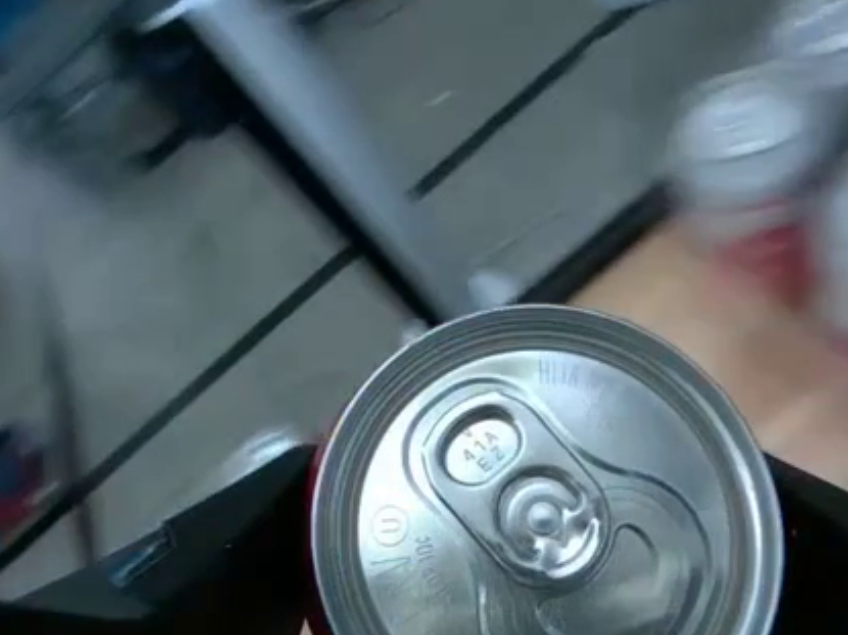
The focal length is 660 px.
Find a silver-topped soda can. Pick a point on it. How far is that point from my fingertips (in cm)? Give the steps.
Where the fingertips would meet: at (502, 482), depth ≈ 11.0 cm
Silver-topped soda can: at (750, 143), depth ≈ 29.4 cm
Ahead = object depth − fingertip depth = 29.4 − 11.0 = 18.4 cm
Right of the fingertips ≈ 12.9 cm
Down from the fingertips ≈ -11.9 cm
Straight-line distance = √(ahead² + right² + down²) = √(18.4² + 12.9² + (-11.9)²) = 25.4 cm
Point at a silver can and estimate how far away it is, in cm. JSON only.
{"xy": [846, 33], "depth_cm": 29.9}
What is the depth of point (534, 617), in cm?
8.0
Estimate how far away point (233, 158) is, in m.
2.427
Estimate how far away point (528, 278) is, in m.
1.548
